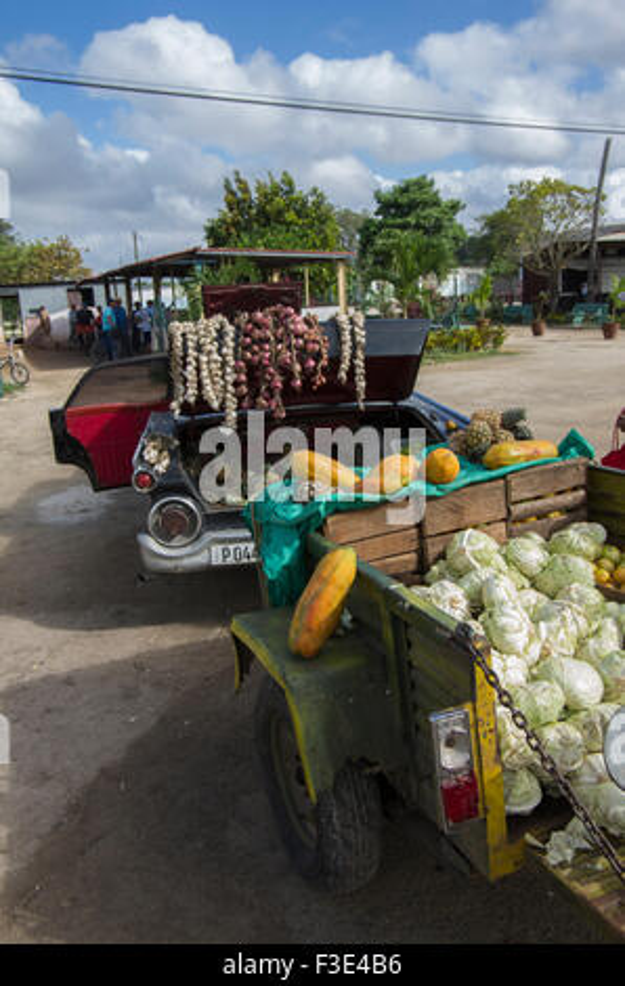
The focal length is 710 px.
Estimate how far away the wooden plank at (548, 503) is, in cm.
359.0
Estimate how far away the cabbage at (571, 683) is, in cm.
246.5
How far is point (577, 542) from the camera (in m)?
3.379
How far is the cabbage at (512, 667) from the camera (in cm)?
252.1
